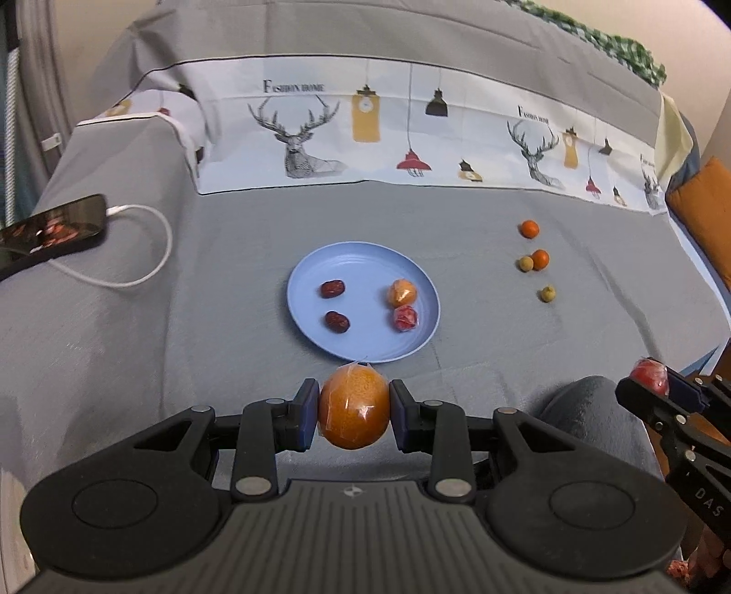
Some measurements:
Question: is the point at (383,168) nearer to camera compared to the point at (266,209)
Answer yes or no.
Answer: No.

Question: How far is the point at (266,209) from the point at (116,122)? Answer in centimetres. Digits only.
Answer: 30.8

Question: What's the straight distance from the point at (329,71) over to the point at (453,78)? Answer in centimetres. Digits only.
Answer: 28.0

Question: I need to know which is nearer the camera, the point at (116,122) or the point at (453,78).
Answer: point at (116,122)

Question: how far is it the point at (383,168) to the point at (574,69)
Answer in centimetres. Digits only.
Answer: 66.2

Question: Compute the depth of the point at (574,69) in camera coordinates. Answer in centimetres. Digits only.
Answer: 61.9

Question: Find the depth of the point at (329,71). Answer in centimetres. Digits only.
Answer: 58.0

